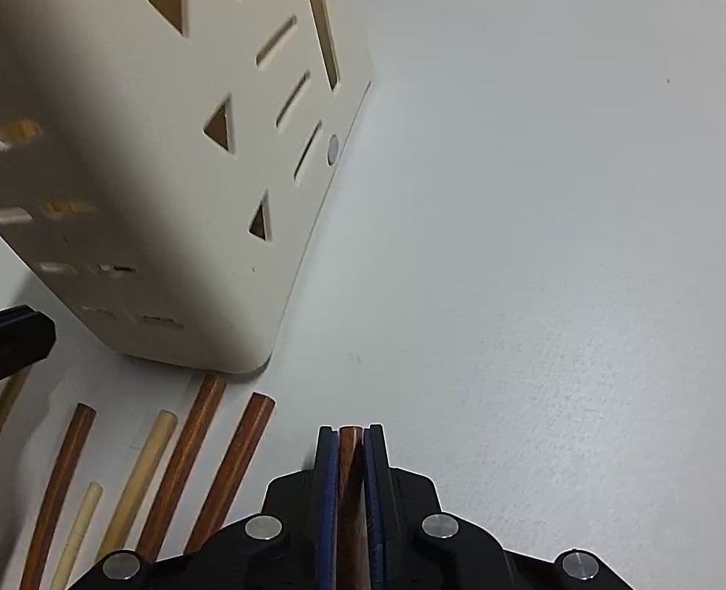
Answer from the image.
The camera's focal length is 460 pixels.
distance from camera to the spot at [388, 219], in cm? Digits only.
18.9
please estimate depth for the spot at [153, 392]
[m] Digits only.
0.155
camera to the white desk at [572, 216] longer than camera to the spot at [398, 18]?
No
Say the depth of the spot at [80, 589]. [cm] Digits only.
5.5
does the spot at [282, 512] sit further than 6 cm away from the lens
Yes
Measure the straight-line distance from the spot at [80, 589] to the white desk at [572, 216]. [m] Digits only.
0.205
